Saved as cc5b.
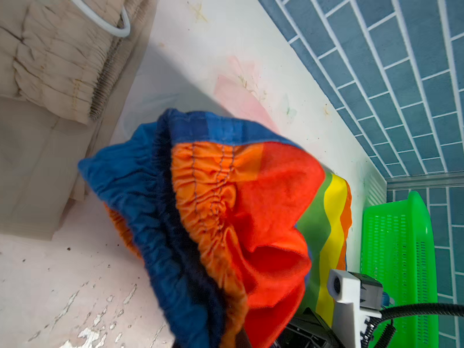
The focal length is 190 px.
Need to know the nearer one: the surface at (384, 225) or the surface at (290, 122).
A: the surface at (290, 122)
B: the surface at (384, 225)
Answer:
A
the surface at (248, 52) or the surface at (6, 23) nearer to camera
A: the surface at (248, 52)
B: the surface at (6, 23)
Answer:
B
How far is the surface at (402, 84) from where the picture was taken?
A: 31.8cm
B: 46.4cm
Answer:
B
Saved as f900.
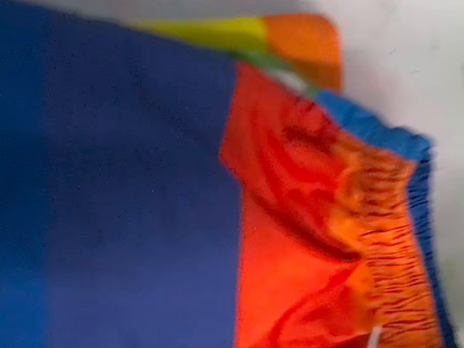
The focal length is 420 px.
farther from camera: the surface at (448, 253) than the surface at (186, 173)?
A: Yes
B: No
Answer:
A
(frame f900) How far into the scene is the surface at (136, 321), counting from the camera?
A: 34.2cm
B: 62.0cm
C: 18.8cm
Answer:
C
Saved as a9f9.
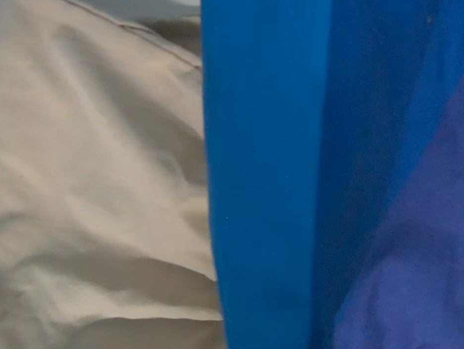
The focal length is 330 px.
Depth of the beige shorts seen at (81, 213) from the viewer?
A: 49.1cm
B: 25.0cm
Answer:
B
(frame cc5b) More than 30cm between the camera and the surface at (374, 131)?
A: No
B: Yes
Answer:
B
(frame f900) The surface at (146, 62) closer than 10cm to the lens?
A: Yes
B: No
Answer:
B
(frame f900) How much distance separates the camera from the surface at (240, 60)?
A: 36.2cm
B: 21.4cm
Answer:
B
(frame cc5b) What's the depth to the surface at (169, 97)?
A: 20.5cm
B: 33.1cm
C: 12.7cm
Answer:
A
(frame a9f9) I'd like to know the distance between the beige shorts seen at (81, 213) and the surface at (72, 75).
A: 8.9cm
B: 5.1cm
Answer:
A
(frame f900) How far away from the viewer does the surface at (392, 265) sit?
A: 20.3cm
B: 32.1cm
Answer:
A
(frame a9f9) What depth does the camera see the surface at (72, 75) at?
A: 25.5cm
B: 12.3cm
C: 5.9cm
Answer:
A
